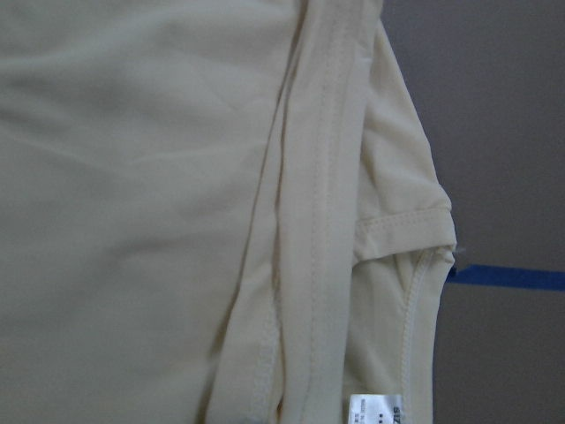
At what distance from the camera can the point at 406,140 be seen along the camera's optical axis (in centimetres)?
19.6

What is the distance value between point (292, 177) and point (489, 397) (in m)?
0.141

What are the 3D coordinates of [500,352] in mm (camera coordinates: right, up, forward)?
(105, -69, 198)

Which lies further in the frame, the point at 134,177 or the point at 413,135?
the point at 413,135

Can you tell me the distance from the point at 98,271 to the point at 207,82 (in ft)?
0.306

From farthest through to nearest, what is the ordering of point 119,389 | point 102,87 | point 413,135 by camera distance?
point 413,135 → point 102,87 → point 119,389

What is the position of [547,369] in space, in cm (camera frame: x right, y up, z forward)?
(13.2, -7.9, 20.3)

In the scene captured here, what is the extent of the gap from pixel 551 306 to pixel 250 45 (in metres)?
0.199

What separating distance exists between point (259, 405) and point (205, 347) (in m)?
0.032

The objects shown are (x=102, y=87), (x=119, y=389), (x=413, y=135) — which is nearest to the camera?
(x=119, y=389)

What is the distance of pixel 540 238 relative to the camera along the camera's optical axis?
21.3 cm

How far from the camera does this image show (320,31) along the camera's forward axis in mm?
189

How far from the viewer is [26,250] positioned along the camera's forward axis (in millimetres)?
155

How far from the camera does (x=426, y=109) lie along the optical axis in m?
0.210

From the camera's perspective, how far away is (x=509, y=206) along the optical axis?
0.212 metres

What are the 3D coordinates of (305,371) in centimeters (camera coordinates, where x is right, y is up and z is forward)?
(0.9, -6.7, 16.9)

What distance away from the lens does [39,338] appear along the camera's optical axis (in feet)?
0.487

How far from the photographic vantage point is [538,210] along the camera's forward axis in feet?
0.706

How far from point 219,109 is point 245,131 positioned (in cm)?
1.5

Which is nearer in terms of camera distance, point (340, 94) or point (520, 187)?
point (340, 94)

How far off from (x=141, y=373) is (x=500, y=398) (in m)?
0.165

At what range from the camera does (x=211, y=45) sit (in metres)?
0.186
